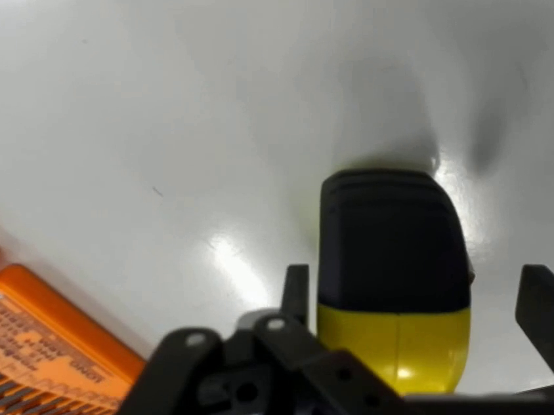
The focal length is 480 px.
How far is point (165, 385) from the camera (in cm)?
9.6
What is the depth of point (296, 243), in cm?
20.7
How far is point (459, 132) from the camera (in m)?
0.17
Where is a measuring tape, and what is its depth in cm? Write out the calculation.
Pixel: (396, 246)
Edge pixels: (317, 279), (470, 284)
Apparent span = √((470 − 317)² + (284 − 279)²) = 153 px
Real span ≈ 4.6 cm
Depth = focal length × real span ÷ apparent span = 480 × 4.6 ÷ 153 = 14.4 cm
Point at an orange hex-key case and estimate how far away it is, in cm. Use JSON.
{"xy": [45, 352], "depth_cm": 23.8}
